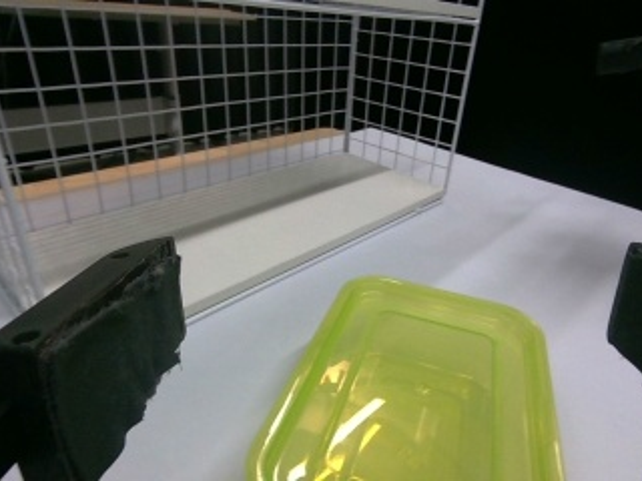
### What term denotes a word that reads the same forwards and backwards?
A palindrome

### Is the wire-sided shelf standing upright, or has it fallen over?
The wire-sided shelf is standing upright.

### How far away from the viewer does point 123,61 sit?
46.4 cm

### Would the lid at 412,391 be more than 10 cm from the camera in this shot?
yes

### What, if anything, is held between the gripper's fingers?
Nothing is being held.

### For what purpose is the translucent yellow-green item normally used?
Storing food or small items

### how far away is point 287,259 from the lid at 412,391
14.2 cm

